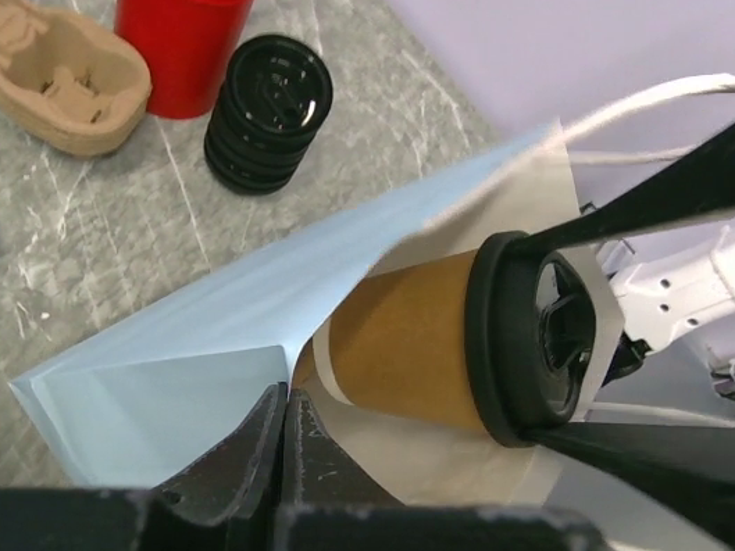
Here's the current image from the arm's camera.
Q1. If this photo were rotated 90 degrees clockwise, would the black lid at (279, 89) be above or below the brown cup carrier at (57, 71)?
[A] above
[B] below
A1. [B]

Q2. Is the black lid's center x pixel coordinate greater than the brown cup carrier's?
[A] no
[B] yes
A2. [B]

Q3. Would turning the camera to the left make the red container at (184, 36) drift toward the edge of the frame?
[A] yes
[B] no
A3. [B]

